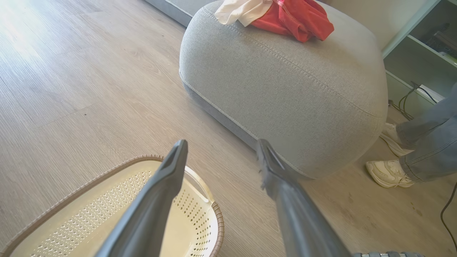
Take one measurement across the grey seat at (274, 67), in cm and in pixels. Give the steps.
True span ≈ 53.0 cm
Edge pixels: (190, 21), (382, 127)
Span in the image = sqrt((382 - 190)^2 + (127 - 21)^2) = 219 px
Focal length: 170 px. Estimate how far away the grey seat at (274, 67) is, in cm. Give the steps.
Distance = focal length * true span / span in the image = 170 * 53.0 / 219 = 41.1 cm
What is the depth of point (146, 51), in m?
0.812
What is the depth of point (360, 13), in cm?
139.6
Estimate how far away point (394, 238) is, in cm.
58.1
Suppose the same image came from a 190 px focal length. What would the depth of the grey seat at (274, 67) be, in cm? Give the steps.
Distance = focal length * true span / span in the image = 190 * 53.0 / 219 = 46.0 cm
